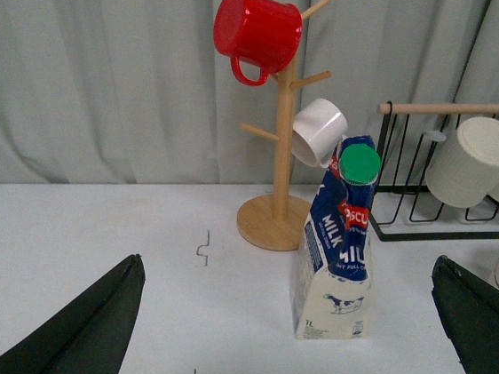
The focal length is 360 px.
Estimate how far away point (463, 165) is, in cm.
41.4
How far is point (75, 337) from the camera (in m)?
0.068
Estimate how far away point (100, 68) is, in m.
0.499
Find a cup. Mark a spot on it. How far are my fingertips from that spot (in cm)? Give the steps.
Where the fingertips would meet: at (280, 258), depth ~ 10.2 cm
Cup: at (258, 29), depth ~ 34.1 cm
Forward = object depth - fingertip depth = 34.1 - 10.2 = 23.9 cm
Right of the fingertips ~ 0.0 cm
Down from the fingertips ~ -17.0 cm
Straight-line distance = sqrt(forward**2 + right**2 + down**2) = sqrt(23.9**2 + 0.0**2 + (-17.0)**2) = 29.3 cm
